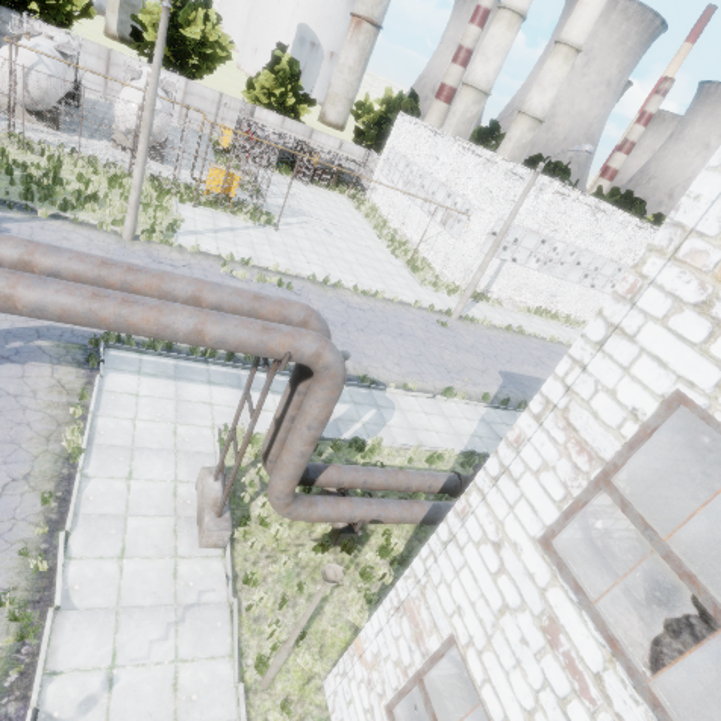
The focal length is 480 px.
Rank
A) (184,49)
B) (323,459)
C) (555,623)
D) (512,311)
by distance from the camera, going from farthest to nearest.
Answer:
1. (184,49)
2. (512,311)
3. (323,459)
4. (555,623)

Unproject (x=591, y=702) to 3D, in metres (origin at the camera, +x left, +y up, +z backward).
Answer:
(-2.08, -3.10, -4.46)

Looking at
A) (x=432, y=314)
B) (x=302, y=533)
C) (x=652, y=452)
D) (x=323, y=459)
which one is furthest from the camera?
(x=432, y=314)

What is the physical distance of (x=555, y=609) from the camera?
493 cm

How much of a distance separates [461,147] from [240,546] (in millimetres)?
32126

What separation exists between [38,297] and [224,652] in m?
6.73

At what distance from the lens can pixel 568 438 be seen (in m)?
5.14

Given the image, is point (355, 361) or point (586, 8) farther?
point (586, 8)

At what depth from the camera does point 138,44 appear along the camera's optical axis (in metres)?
40.7

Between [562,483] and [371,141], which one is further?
[371,141]

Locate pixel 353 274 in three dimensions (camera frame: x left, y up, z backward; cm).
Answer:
(46, 487, -2784)

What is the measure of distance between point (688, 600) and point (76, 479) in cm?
1115

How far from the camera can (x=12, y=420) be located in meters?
10.6

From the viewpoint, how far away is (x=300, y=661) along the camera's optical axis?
8.84m

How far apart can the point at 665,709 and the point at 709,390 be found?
2621 mm

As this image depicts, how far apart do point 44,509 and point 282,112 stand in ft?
148

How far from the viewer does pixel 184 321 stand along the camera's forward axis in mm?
6945

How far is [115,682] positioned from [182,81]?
45.1 m

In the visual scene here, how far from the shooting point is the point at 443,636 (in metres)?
6.25

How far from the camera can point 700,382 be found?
4.14m

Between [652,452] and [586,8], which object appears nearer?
[652,452]

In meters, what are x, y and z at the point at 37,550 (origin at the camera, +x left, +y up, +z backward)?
(5.96, -3.50, -8.53)

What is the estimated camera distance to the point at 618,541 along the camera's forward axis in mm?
7852
